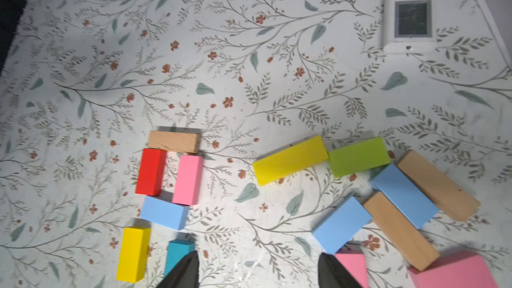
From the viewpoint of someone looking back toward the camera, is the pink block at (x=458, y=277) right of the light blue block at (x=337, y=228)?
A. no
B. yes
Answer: A.
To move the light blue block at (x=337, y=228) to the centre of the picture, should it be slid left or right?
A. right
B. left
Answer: B.
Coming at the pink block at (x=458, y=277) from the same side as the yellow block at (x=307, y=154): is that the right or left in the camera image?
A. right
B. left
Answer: B.
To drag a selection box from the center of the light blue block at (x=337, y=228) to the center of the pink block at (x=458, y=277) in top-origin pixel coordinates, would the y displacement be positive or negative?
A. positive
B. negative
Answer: A.
